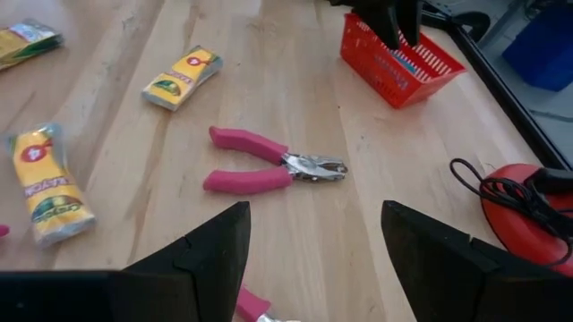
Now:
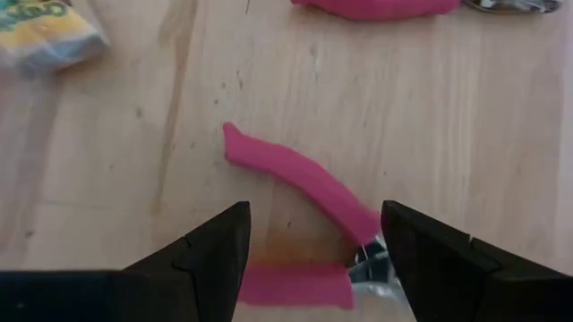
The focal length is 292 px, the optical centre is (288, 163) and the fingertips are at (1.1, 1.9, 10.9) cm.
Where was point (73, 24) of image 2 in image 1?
[82, 214]
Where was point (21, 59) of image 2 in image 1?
[45, 235]
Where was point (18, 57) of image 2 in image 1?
[44, 234]
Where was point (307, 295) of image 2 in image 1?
out of view
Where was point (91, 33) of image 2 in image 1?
[91, 217]
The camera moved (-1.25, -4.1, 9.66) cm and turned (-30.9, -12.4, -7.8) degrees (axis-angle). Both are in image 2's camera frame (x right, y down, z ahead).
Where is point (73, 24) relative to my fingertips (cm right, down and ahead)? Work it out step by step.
In image 1: (82, 214)
Lens distortion: small
Corrected for the turn = (82, 214) rotated by (30.9, 12.4, 7.8) degrees = (161, 30)
Shift in x = 161 − 73 = 88 px
Pixels from centre = 161 − 288 = -127 px
Depth = (focal length × move right − pixels from centre × move ahead) / shift = (292 × (-1.25) − (-127) × 9.66) / 88 = (-365 − (-1226.82)) / 88 = 861.82 / 88 = 9.8 cm
Right of the camera = (x − centre x) × depth / focal length = (73 − 288) × 9.8 / 292 = -7.2 cm
Down from the camera = (y − centre y) × depth / focal length = (24 − 163) × 9.8 / 292 = -4.7 cm
Offset = (right, down, depth) − fingertips = (-7.2, -4.7, 9.8) − (1.1, 1.9, 10.9) = (-8.3, -6.6, -1.1) cm
Between the fingers? no
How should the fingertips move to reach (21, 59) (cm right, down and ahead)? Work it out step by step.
In image 1: (45, 235)
Lens distortion: small
Corrected for the turn = (45, 235) rotated by (30.9, 12.4, 7.8) degrees = (134, 47)
Shift in x = 134 − 21 = 113 px
Pixels from centre = 134 − 288 = -154 px
Depth = (focal length × move right − pixels from centre × move ahead) / shift = (292 × (-1.25) − (-154) × 9.66) / 113 = (-365 − (-1487.64)) / 113 = 1122.64 / 113 = 9.9 cm
Right of the camera ≈ -9.2 cm
Down from the camera ≈ -3.6 cm
Offset = (right, down, depth) − fingertips = (-9.2, -3.6, 9.9) − (1.1, 1.9, 10.9) = (-10.3, -5.5, -1.0) cm
Between the fingers? no
